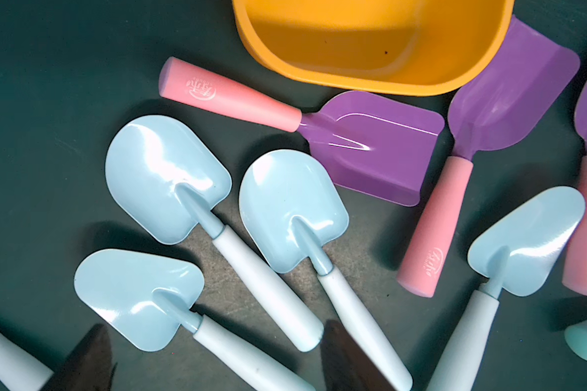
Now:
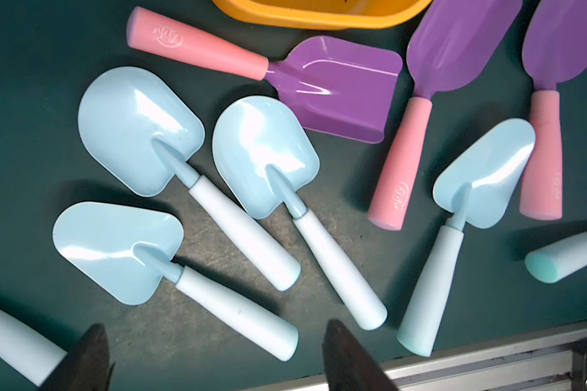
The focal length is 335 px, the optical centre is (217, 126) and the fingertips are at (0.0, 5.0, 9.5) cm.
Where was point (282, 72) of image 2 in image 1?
[315, 125]
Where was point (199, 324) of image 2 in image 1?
[214, 373]
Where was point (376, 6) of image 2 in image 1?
[419, 65]
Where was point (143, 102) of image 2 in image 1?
[171, 151]
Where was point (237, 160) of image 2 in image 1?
[264, 213]
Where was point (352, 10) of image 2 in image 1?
[392, 65]
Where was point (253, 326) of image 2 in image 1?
[271, 386]
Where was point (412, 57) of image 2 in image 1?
[453, 114]
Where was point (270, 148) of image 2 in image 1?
[298, 203]
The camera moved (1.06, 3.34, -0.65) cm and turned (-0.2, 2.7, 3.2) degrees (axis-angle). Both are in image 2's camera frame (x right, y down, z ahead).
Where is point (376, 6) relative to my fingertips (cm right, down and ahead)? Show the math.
Same point in image 1: (419, 65)
Lens distortion: small, but non-square pixels can throw off triangulation
Depth by eye ≈ 24.5 cm
Right of the camera ≈ 11.7 cm
Down from the camera ≈ -8.2 cm
Offset = (right, down, depth) − fingertips = (11.7, -8.2, 24.5) − (0.0, 5.0, 9.5) = (11.7, -13.2, 15.0) cm
Between the fingers? no
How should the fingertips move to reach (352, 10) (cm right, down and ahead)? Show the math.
Same point in image 1: (392, 65)
Lens distortion: small, but non-square pixels can throw off triangulation
Depth by eye ≈ 26.6 cm
Right of the camera ≈ 10.7 cm
Down from the camera ≈ -8.6 cm
Offset = (right, down, depth) − fingertips = (10.7, -8.6, 26.6) − (0.0, 5.0, 9.5) = (10.7, -13.6, 17.1) cm
Between the fingers? no
